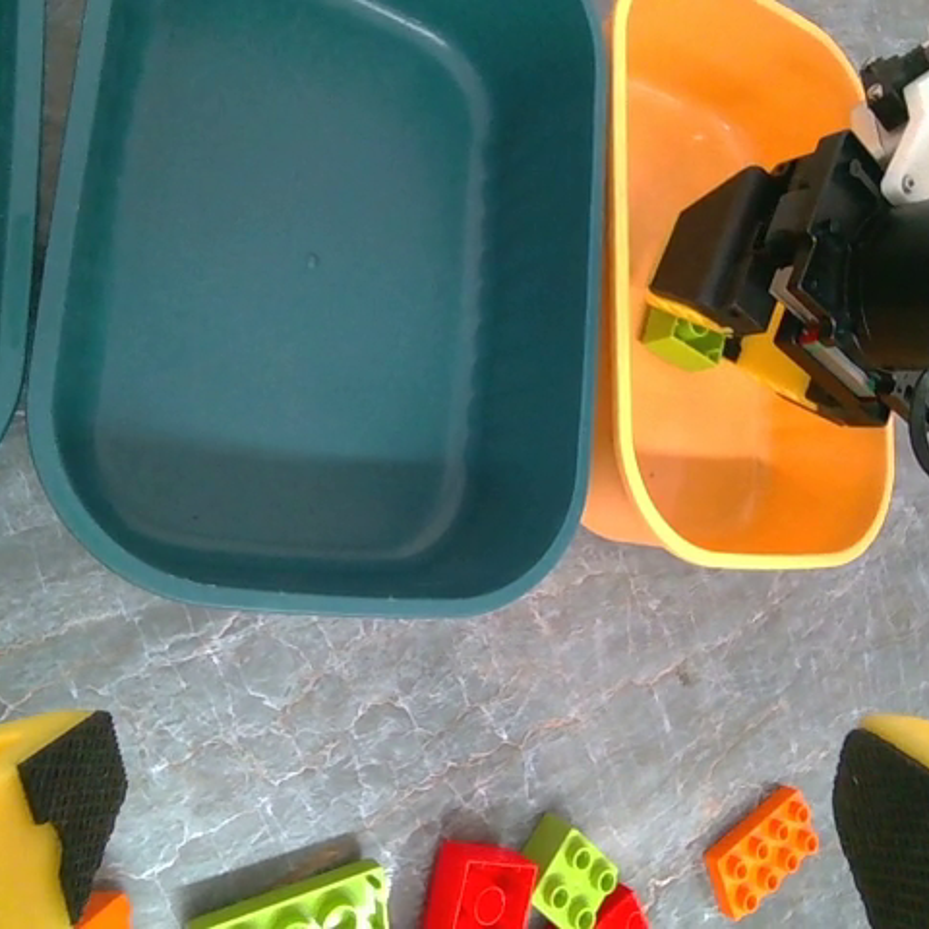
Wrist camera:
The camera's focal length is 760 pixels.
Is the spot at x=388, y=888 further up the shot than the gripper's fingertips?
no

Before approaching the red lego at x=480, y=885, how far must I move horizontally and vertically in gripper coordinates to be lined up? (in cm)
right: 0.2cm, then down: 18.2cm

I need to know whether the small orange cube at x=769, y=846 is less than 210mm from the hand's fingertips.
no

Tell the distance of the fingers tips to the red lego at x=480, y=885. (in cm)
~21.3cm

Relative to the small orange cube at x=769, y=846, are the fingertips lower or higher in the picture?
higher

